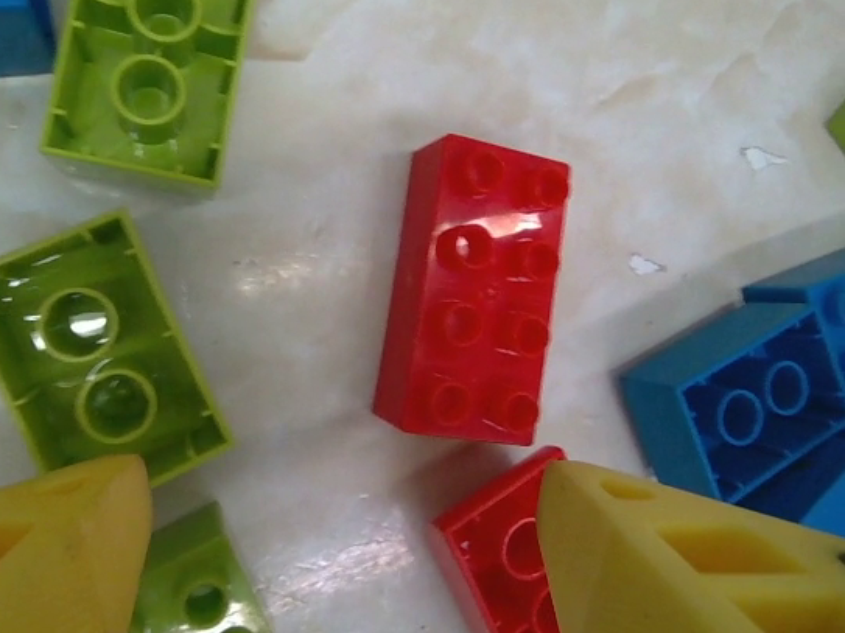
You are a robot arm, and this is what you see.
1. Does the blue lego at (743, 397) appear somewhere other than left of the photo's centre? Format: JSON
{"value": "yes"}
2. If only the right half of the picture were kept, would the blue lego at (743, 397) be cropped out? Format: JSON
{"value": "no"}
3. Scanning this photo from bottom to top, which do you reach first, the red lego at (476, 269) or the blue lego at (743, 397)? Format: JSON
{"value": "the blue lego"}
